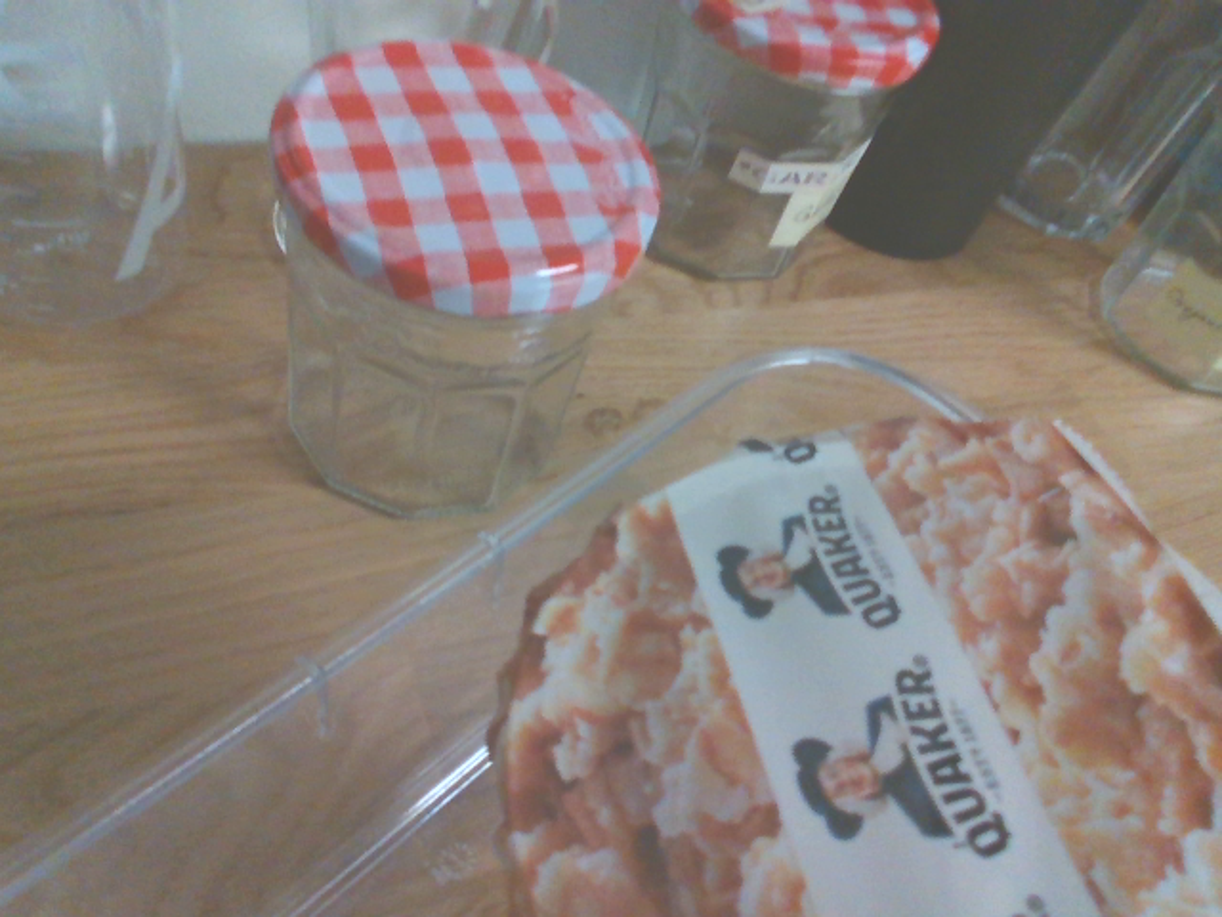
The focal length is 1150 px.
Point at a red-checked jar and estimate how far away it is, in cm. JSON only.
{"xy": [457, 270], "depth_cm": 23.3}
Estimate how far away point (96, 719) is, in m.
0.256
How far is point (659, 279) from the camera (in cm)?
39.9
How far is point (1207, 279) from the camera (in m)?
0.400
